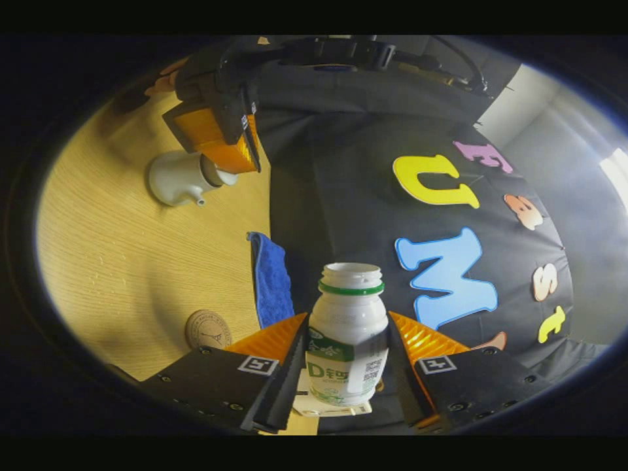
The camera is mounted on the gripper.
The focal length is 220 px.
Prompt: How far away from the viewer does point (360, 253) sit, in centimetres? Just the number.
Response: 57.5

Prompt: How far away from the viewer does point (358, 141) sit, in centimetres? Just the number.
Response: 79.5

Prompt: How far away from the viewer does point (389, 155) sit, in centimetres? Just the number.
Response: 76.3

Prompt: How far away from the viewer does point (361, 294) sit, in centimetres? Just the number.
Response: 11.4

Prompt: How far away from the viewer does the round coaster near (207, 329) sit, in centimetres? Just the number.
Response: 20.8

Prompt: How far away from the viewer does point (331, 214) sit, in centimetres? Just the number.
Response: 66.3

